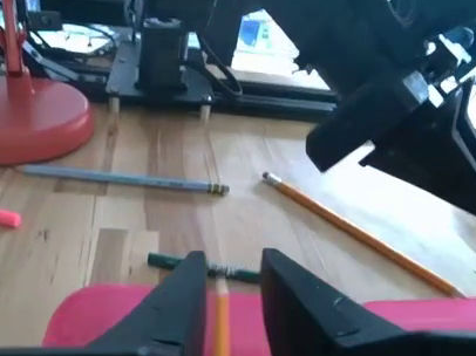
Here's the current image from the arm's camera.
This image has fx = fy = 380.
is the orange pencil seen at (321, 211) left of the jaws
Reply YES or NO. NO
After going 10 cm forward, am I still short of the orange pencil seen at (321, 211)? Reply YES or NO. YES
